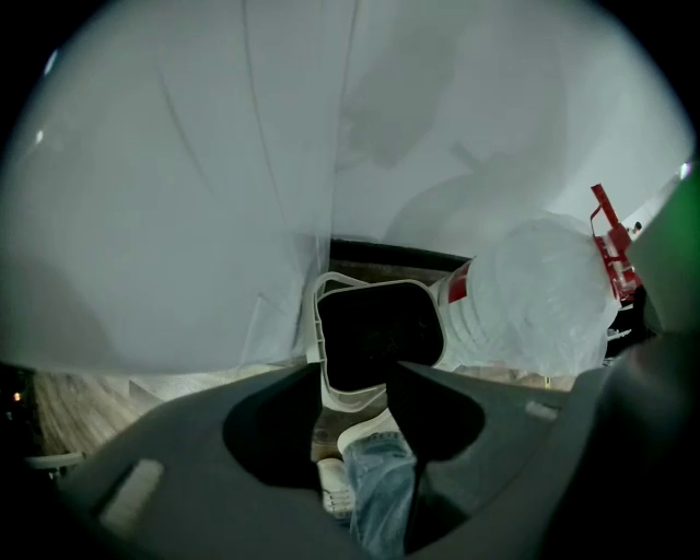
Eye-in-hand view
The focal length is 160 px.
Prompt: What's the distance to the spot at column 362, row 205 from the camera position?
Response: 33.0 centimeters

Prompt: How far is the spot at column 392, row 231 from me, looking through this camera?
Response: 40.4 centimeters

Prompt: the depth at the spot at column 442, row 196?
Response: 29.2 centimeters

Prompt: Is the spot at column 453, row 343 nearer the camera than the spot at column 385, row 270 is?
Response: yes

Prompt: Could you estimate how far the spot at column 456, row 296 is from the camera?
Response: 29.5 centimeters

